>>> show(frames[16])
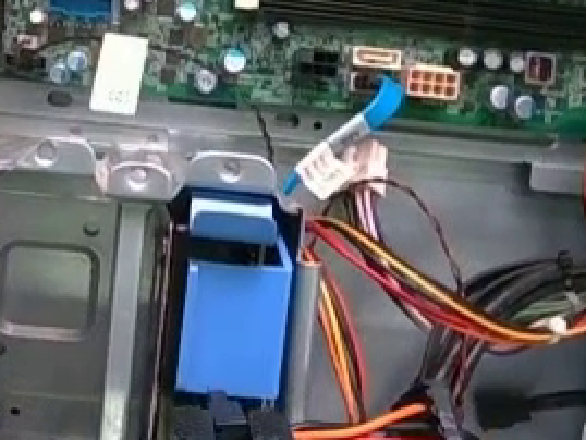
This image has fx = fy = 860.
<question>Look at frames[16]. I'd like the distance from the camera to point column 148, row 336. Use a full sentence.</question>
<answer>Point column 148, row 336 lies at roughly 17.7 cm from the camera.</answer>
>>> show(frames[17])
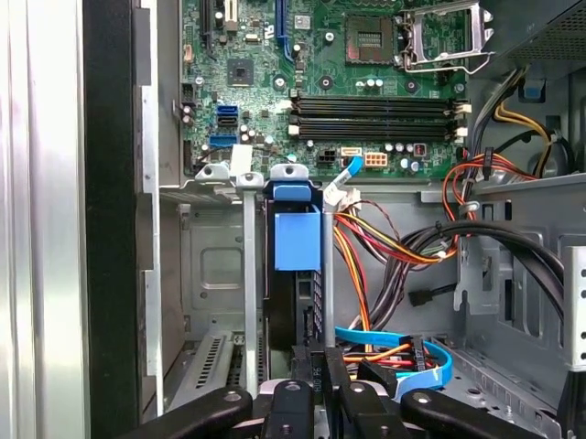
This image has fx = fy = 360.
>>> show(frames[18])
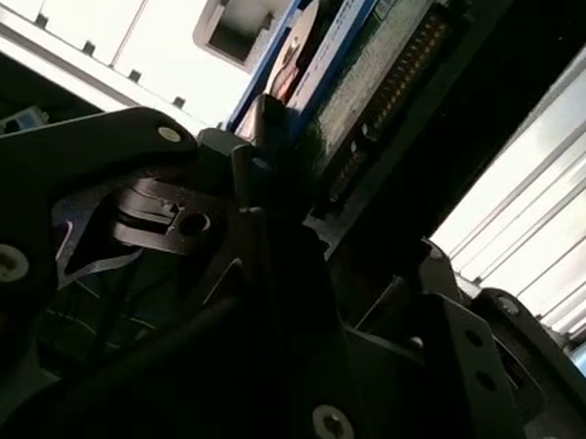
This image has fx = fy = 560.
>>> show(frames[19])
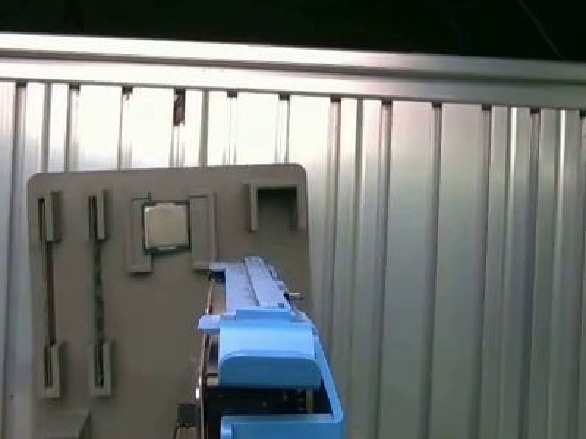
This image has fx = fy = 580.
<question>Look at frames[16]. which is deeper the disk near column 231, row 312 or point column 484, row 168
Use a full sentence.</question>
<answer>Comparing the disk near column 231, row 312 with point column 484, row 168, the object at greater depth is point column 484, row 168.</answer>
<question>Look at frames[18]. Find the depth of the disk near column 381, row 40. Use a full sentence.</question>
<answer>Measured from the camera, the disk near column 381, row 40 is 11.8 cm away.</answer>
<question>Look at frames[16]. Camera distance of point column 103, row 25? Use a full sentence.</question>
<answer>From the lens, point column 103, row 25 is about 29.3 cm away.</answer>
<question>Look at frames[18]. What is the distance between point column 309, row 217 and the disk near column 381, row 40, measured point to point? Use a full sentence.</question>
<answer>The disk near column 381, row 40 lies at a distance from point column 309, row 217 of about 4.1 cm.</answer>
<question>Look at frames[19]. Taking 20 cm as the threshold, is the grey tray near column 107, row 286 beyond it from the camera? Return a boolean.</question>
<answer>true</answer>
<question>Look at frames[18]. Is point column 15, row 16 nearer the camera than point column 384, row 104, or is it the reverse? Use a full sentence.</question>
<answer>Between point column 15, row 16 and point column 384, row 104, the one that comes first in depth is point column 384, row 104.</answer>
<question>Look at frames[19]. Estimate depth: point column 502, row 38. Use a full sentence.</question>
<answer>In camera coordinates, point column 502, row 38 has a depth of 135.0 cm.</answer>
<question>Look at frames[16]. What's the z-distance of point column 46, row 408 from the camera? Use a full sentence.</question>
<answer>From the look of it, point column 46, row 408 is 32.5 cm from the camera.</answer>
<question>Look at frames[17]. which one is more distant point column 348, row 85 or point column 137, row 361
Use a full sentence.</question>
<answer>Depth comparison of point column 348, row 85 and point column 137, row 361: the farther is point column 348, row 85.</answer>
